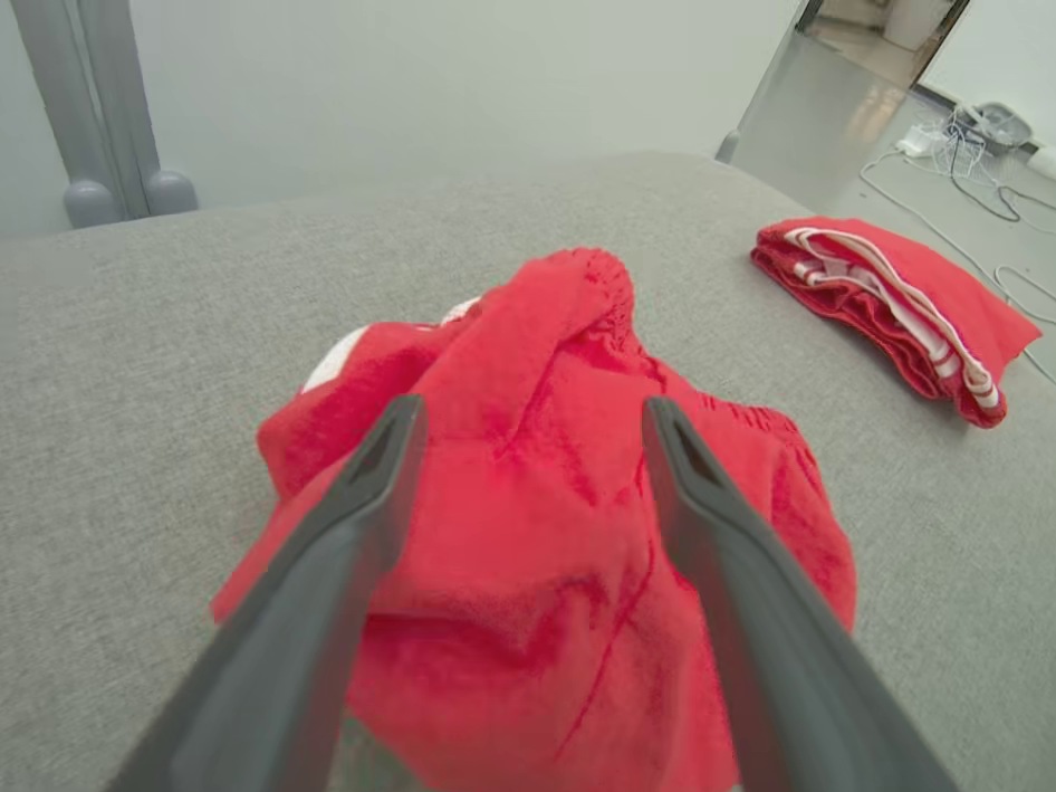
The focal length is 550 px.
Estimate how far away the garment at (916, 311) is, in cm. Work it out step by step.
Physical span ~ 15.2 cm
Edge pixels: (796, 219), (1001, 377)
Span in pixels = sqrt((1001 - 796)**2 + (377 - 219)**2) = 259 px
Depth = focal length * physical span / span in pixels = 550 * 15.2 / 259 = 32.3 cm
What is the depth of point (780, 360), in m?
0.308
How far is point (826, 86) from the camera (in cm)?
279.2
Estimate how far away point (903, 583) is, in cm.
22.7
